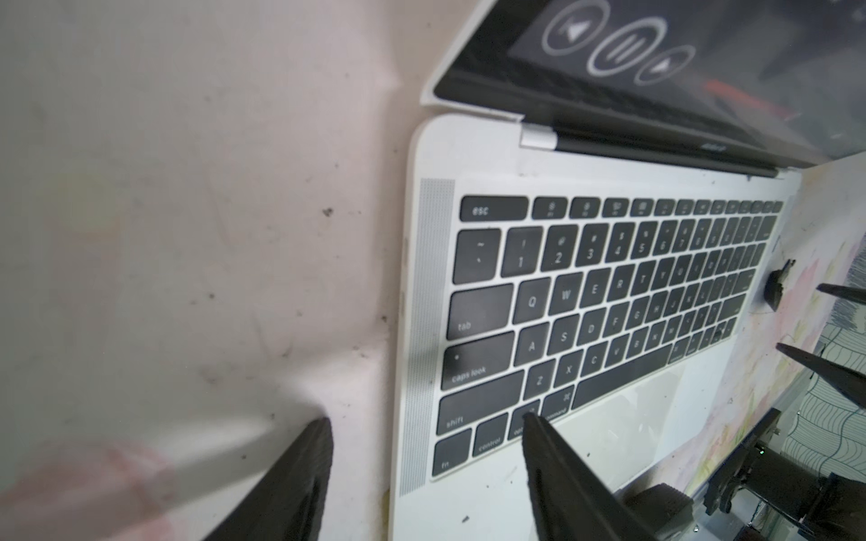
Input: how far till the fingertips are even with the laptop
Use centimetres.
Output: 5
Input: If I wanted my jaws lined up with the laptop, how far would I slide sideways in centimetres?
Output: right by 6
Input: Up or down from the gripper's aim in the wrist cam: how far to the laptop in centimetres?
Output: up by 6
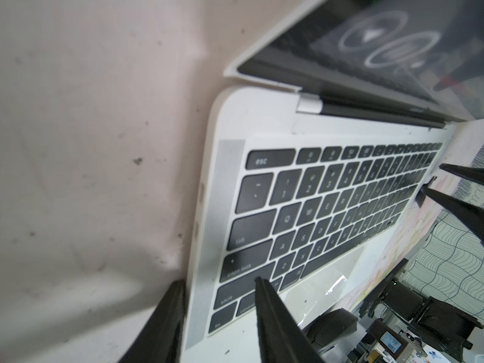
Input: If I wanted my jaws lined up with the laptop, how far would I slide sideways in centimetres?
Output: right by 5
Input: Up or down from the gripper's aim in the wrist cam: how far to the laptop in centimetres?
Output: up by 6
